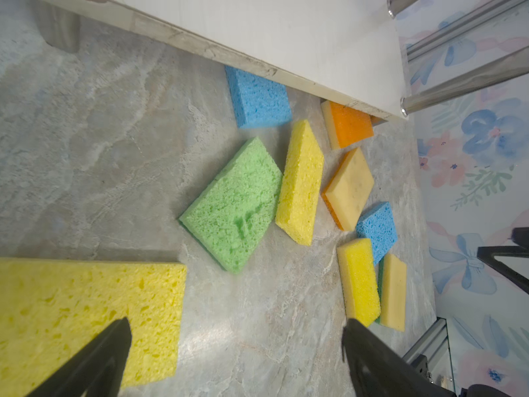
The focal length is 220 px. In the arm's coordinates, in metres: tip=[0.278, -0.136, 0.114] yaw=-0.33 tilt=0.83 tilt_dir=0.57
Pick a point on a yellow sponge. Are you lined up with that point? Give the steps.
Yellow sponge: pixel (61, 323)
Spot straight below the gripper: (165, 292)
Error right in the image ≈ -0.061 m
Error up in the image ≈ -0.009 m
Image right, in the arm's axes = (cos(yaw), sin(yaw)) = (cos(-0.33), sin(-0.33)) = (0.946, -0.324)
Image up, in the arm's axes = (-sin(yaw), cos(yaw)) = (0.324, 0.946)
Move = error right × image right + error up × image up = -0.061 × (0.946, -0.324) + (-0.009) × (0.324, 0.946) = (-0.061, 0.011) m
New position = tip + move = (0.278, -0.136) + (-0.061, 0.011) = (0.217, -0.125) m
Distance to move = √((-0.061)² + 0.011²) = 0.062 m
Lined up (within 0.02 m)? 0.062 ≥ 0.02, so no
